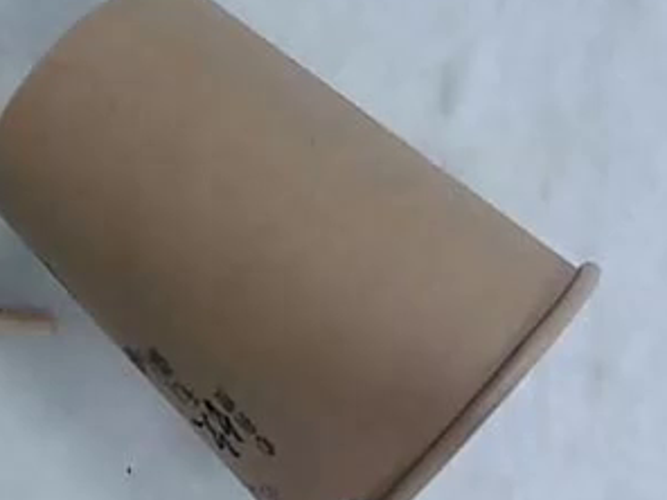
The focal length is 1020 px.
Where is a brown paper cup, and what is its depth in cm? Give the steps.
Position in the image: (330, 305)
Edges: (42, 60), (476, 427)
Size in the image = √((476 − 42)² + (427 − 60)²) = 568 px
Physical size ≈ 8.6 cm
Distance from the camera = focal length × physical size ÷ size in the image = 1020 × 8.6 ÷ 568 = 15.4 cm
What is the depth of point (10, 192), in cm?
16.5
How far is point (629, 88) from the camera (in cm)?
21.2
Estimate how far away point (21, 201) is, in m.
0.164
